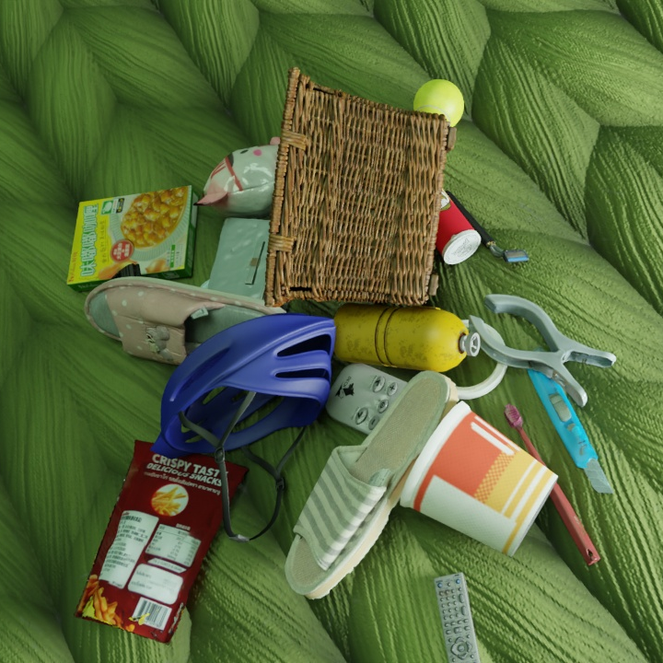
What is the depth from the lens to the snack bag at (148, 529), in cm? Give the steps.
Edge pixels: (190, 455), (127, 632)
Physical size across the view ≈ 20.7 cm
Size in pixels = √((190 − 127)² + (632 − 455)²) = 188 px
Focal length ≈ 840 px
Depth = focal length × physical size / size in pixels = 840 × 20.7 / 188 = 92.5 cm
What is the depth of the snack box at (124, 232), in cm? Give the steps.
Edge pixels: (71, 246), (195, 230)
Physical size across the view ≈ 16.7 cm
Size in pixels = √((195 − 71)² + (246 − 230)²) = 125 px
Depth = focal length × physical size / size in pixels = 840 × 16.7 / 125 = 112.2 cm
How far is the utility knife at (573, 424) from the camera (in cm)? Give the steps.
Edge pixels: (540, 372), (602, 493)
Physical size across the view ≈ 14.8 cm
Size in pixels = √((602 − 540)² + (493 − 372)²) = 136 px
Depth = focal length × physical size / size in pixels = 840 × 14.8 / 136 = 91.4 cm
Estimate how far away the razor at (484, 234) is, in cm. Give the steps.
Edge pixels: (446, 193), (528, 259)
Physical size across the view ≈ 13.0 cm
Size in pixels = √((528 − 446)² + (259 − 193)²) = 105 px
Depth = focal length × physical size / size in pixels = 840 × 13.0 / 105 = 104.0 cm
